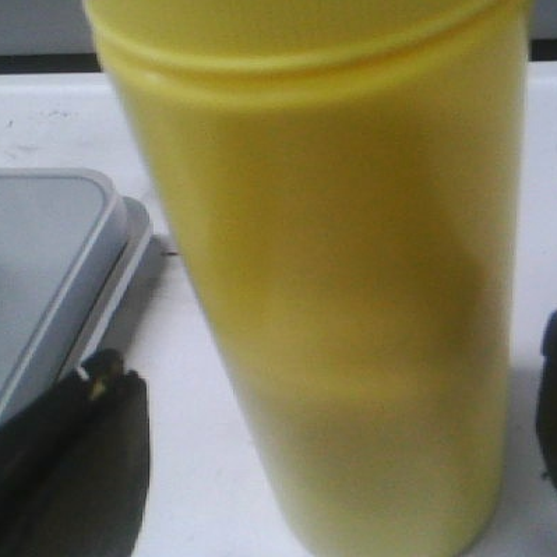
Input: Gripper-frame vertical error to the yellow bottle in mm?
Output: up 60 mm
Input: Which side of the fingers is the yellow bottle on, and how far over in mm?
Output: left 4 mm
